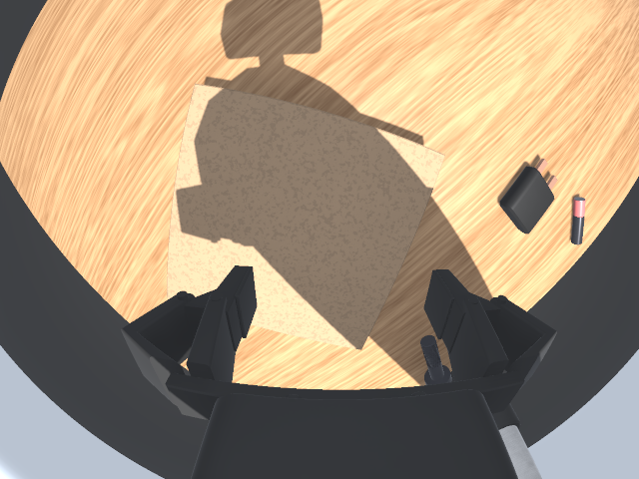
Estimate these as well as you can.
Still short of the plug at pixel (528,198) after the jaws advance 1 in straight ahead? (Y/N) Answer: Y
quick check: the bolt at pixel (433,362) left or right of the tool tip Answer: right
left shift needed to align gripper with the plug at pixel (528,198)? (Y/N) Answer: N
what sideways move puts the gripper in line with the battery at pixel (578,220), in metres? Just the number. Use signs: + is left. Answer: -0.255
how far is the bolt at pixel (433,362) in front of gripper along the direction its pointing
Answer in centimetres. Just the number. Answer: 6.9
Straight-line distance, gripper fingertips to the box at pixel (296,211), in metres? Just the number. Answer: 0.064
